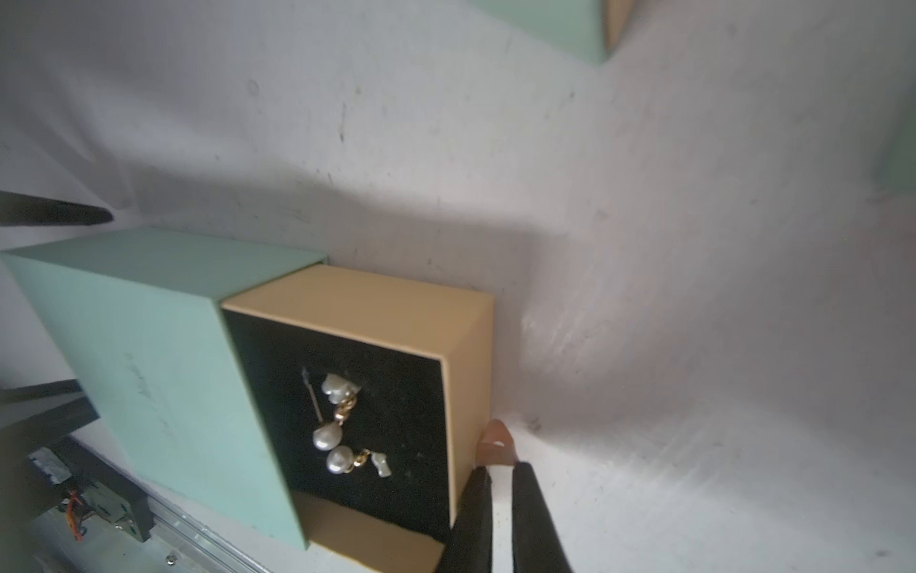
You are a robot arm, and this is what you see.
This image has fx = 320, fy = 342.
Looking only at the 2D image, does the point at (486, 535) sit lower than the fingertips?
Yes.
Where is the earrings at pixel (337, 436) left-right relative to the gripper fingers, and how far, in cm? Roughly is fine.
5 centimetres left.
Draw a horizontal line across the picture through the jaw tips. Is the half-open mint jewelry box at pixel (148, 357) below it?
No.
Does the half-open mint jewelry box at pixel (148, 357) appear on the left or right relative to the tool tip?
Left.
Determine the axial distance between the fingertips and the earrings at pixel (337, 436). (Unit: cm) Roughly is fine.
2 centimetres.
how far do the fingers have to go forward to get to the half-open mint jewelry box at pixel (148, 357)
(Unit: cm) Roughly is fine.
2 centimetres.
